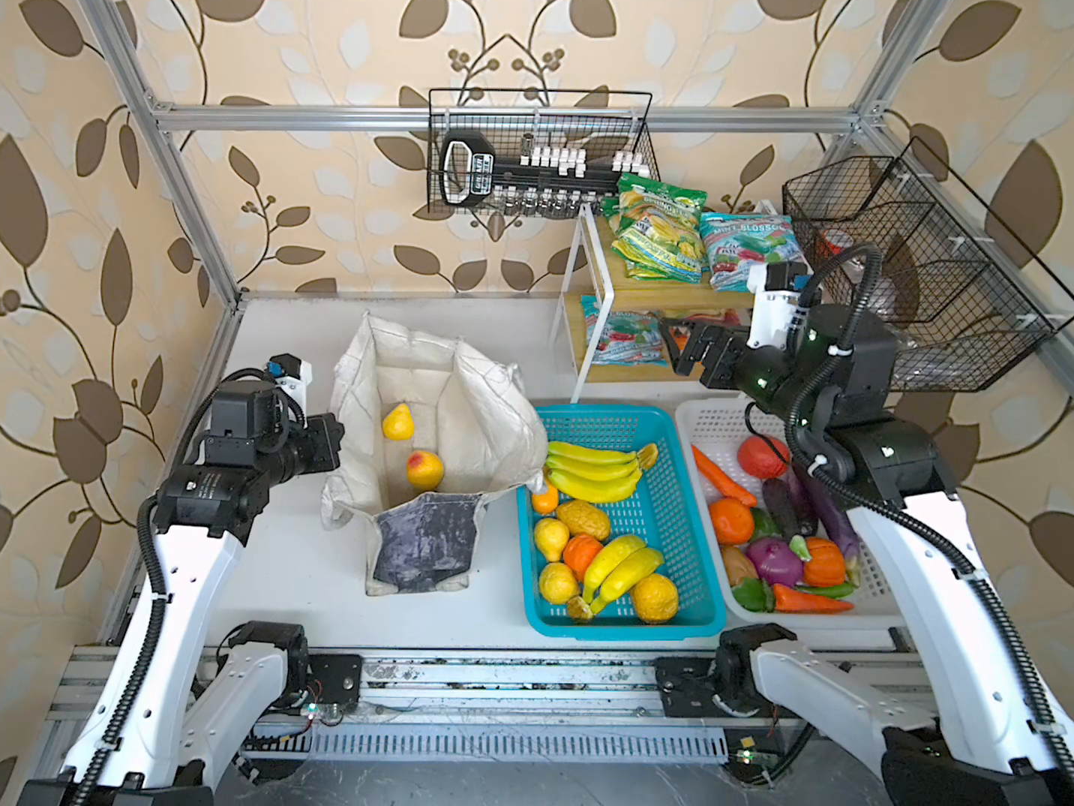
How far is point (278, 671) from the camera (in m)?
0.63
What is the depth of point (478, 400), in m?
0.83
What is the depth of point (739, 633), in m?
0.68
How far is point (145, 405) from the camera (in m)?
0.95
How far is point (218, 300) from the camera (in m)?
1.24
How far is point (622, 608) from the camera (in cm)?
82.3
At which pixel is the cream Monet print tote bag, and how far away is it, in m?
(481, 416), 0.847 m
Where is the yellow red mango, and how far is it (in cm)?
(425, 470), 90.6 cm
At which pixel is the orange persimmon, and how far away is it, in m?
(580, 551), 0.814 m
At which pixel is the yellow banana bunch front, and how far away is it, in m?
(620, 564), 0.786 m
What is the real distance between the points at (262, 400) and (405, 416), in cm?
43.1
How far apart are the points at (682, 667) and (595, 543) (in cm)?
19.5
